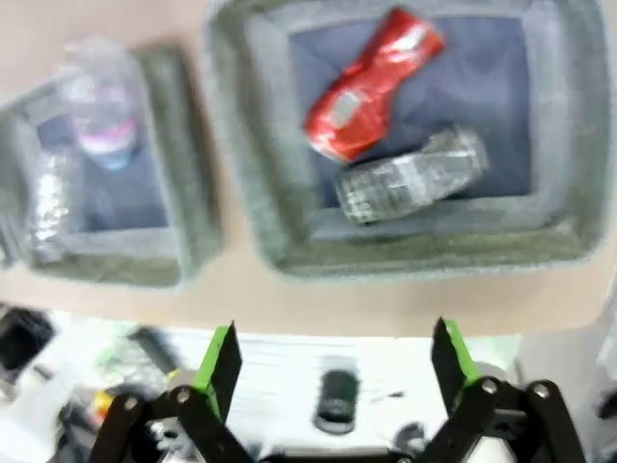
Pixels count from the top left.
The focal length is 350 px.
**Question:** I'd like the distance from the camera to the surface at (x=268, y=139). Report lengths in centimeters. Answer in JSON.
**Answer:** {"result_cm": 29.0}

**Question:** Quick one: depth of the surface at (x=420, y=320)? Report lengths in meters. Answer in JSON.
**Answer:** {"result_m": 0.375}

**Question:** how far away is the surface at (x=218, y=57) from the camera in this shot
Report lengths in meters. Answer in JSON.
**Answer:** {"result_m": 0.212}

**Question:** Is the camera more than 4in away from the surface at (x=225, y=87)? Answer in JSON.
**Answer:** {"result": true}

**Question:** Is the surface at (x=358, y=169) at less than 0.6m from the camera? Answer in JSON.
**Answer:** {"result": true}

